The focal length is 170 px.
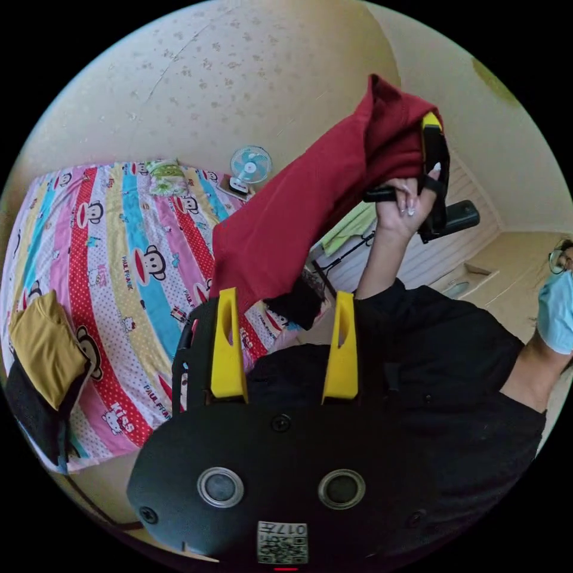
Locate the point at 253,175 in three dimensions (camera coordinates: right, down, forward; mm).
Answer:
(-297, -938, 1155)

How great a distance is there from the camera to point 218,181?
115.0cm

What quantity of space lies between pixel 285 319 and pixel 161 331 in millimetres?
633

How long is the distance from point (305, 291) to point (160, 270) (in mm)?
818

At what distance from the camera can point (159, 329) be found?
1.624 ft

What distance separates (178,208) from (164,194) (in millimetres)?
151

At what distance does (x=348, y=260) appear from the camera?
2.153 metres

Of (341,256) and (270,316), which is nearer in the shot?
(270,316)

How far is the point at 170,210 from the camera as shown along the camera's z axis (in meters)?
0.745

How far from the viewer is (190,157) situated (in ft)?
2.953

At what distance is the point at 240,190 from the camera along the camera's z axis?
1.249 meters

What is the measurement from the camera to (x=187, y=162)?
36.50 inches

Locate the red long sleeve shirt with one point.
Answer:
(298, 221)

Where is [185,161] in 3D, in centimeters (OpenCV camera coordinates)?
(-81.3, -99.9, 90.6)

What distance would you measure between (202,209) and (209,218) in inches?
3.23

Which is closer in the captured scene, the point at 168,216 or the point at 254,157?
the point at 168,216

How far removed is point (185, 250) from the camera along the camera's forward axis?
0.720 m

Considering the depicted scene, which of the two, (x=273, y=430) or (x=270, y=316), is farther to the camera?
(x=270, y=316)

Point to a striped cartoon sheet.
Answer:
(125, 239)

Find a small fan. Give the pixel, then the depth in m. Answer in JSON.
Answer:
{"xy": [250, 166], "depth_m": 1.072}
